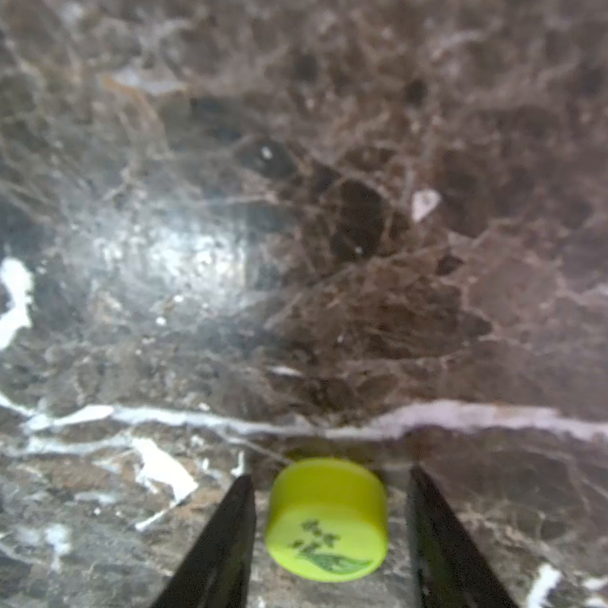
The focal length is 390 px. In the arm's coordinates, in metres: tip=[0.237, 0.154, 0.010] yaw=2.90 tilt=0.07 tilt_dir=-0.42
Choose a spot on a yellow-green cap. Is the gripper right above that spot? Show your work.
Yellow-green cap: pixel (327, 511)
Spot straight below the gripper: (331, 499)
Gap right in the image ≈ 0.000 m
Gap up in the image ≈ 0.006 m, ignoring height (the point only appears below the landing spot because of the viewpoint)
Image right, in the arm's axes = (cos(yaw), sin(yaw)) = (cos(2.90), sin(2.90)) = (-0.971, 0.239)
Image up, in the arm's axes = (-sin(yaw), cos(yaw)) = (-0.239, -0.971)
Move = gap right × image right + gap up × image up = 0.000 × (-0.971, 0.239) + 0.006 × (-0.239, -0.971) = (-0.001, -0.006) m
Target = tip + move = (0.237, 0.154) + (-0.001, -0.006) = (0.236, 0.148) m
Distance to move = √((-0.001)² + (-0.006)²) = 0.006 m
Lined up (within 0.02 m)? 0.006 < 0.02, so yes
